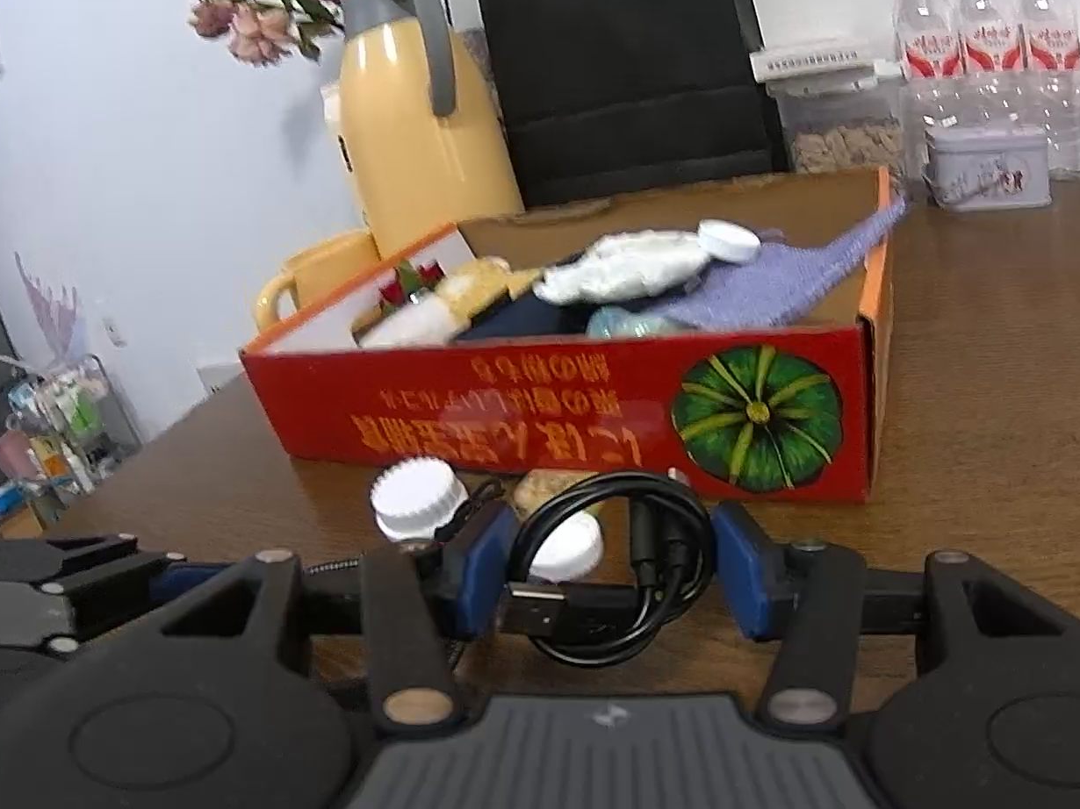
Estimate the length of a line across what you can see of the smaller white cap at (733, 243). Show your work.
Actual size ~ 3.0 cm
Endpoints: (697, 233), (758, 251)
Size in the image = sqrt((758 - 697)**2 + (251 - 233)**2) = 64 px
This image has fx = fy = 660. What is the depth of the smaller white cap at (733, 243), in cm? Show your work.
Distance = focal length * actual size / size in the image = 660 * 3.0 / 64 = 30.9 cm
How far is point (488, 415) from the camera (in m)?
0.26
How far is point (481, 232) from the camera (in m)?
0.50
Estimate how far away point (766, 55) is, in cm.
46.5
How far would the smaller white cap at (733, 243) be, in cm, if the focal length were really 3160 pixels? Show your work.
Distance = focal length * actual size / size in the image = 3160 * 3.0 / 64 = 148.1 cm
